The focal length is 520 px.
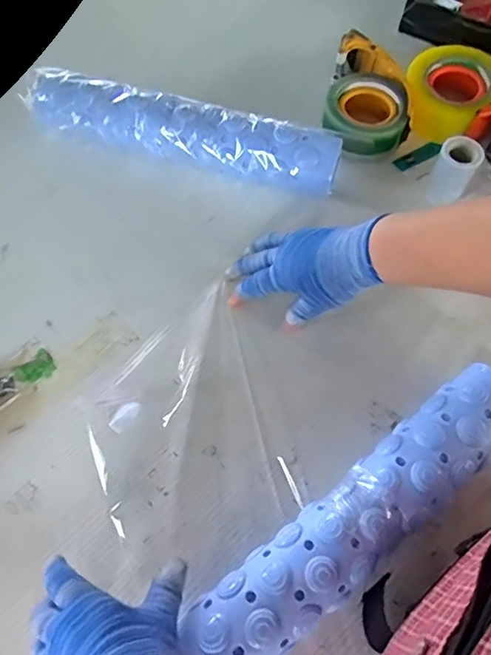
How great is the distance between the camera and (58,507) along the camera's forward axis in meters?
0.48

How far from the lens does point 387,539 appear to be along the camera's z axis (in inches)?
16.48

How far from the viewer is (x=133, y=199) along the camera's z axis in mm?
583

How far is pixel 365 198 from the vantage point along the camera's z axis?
0.61m

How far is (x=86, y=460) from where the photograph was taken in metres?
0.49

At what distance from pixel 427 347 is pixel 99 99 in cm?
44.6

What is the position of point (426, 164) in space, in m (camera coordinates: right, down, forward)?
(0.215, -0.194, 0.622)

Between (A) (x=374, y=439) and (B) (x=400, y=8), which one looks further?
(B) (x=400, y=8)

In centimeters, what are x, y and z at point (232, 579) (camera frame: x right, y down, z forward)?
(-1.0, 20.0, 41.4)

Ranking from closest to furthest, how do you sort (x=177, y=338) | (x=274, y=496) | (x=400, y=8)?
(x=274, y=496) < (x=177, y=338) < (x=400, y=8)

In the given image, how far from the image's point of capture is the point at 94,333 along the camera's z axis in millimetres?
544

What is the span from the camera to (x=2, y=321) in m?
0.54

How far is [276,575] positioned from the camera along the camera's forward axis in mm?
401

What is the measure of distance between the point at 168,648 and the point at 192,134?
18.90 inches

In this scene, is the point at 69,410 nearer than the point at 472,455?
No

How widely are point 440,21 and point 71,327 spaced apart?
1.912 ft

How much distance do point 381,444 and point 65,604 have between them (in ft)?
0.92

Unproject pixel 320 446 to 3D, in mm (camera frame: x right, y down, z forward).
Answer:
(73, 117, 509)

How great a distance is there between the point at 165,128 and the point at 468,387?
1.351 ft

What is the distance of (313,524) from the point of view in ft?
1.39

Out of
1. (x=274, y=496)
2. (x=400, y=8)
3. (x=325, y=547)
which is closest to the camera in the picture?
(x=325, y=547)

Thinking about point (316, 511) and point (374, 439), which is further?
point (374, 439)

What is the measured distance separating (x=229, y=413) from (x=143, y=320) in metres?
0.13
